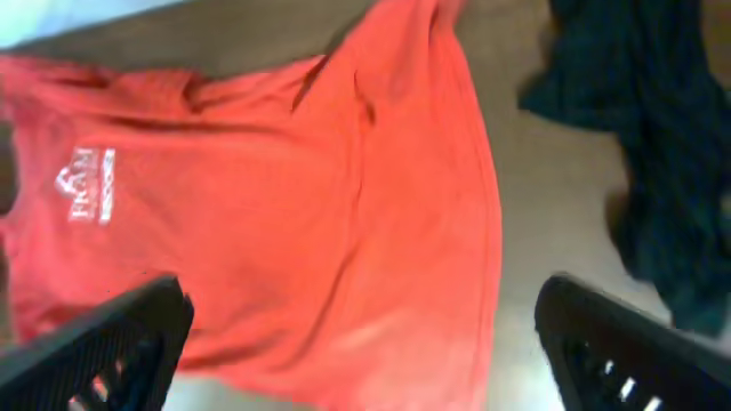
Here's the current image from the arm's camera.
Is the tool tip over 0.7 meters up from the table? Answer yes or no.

no

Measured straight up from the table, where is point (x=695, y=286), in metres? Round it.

0.03

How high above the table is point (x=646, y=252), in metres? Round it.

0.03

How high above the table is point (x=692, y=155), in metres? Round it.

0.04

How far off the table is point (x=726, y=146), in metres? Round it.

0.04

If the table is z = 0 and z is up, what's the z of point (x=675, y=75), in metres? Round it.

0.03

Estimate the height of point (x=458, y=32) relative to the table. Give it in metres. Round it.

0.00

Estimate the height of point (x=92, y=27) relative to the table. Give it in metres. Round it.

0.00

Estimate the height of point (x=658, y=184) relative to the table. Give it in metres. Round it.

0.03

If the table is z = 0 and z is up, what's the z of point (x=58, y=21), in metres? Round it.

0.02

